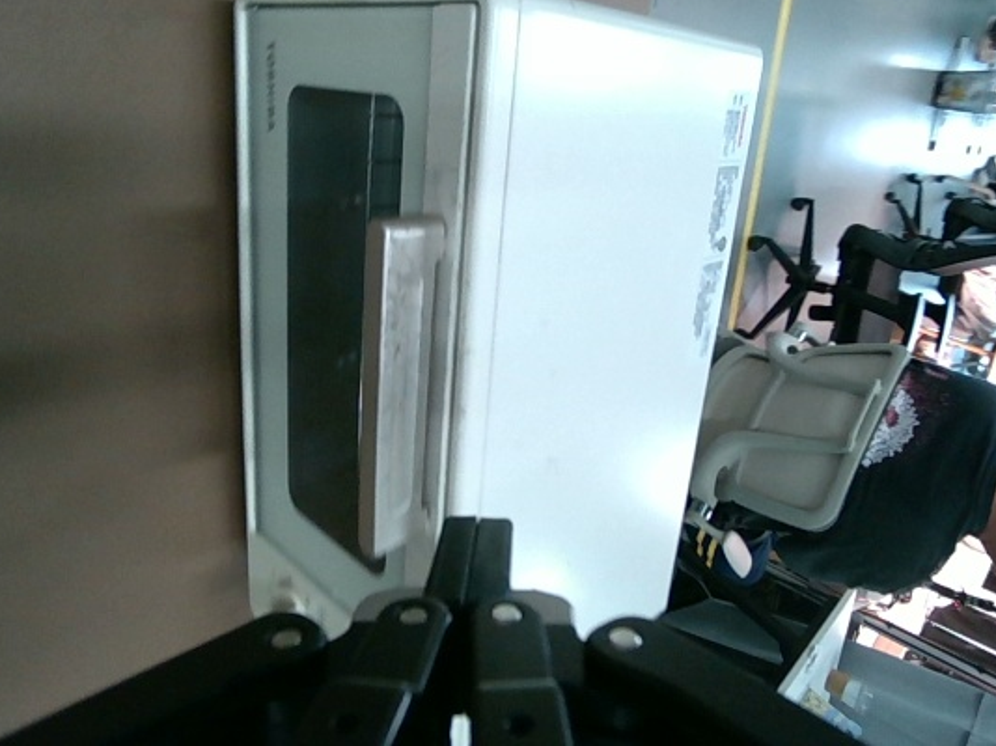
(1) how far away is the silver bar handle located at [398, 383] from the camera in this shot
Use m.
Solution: Approximately 0.269 metres.
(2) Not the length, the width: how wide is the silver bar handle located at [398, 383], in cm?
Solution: That'd be about 2.5 centimetres.
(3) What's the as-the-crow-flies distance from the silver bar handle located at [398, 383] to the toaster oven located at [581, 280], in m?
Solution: That's roughly 0.090 metres.
